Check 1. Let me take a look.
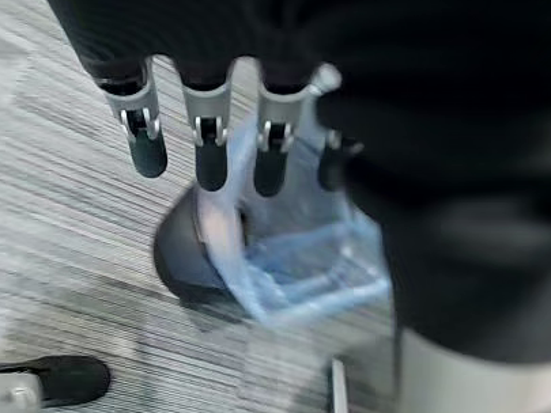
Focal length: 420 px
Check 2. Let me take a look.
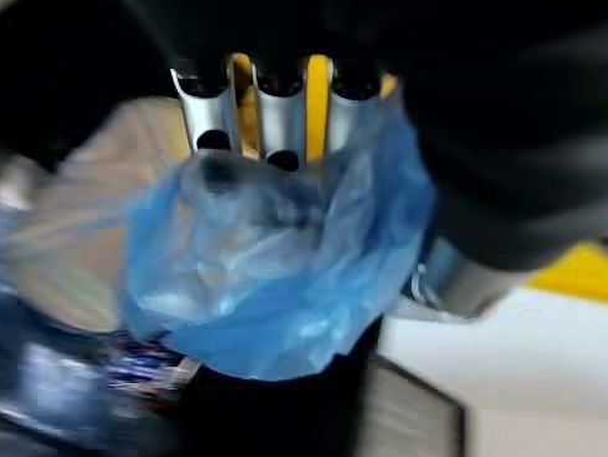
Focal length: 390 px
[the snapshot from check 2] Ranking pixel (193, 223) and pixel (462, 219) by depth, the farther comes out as pixel (193, 223).
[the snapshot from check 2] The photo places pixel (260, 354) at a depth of 11.2 cm.
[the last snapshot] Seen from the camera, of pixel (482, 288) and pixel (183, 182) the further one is pixel (183, 182).
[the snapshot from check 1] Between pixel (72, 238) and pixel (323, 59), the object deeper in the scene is pixel (72, 238).
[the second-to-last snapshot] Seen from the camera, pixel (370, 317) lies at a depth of 78.7 cm.
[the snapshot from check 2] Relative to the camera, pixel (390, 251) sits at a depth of 10.2 cm.
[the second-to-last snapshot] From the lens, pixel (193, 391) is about 62.6 cm away.
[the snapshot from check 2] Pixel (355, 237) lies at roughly 10.5 cm from the camera.
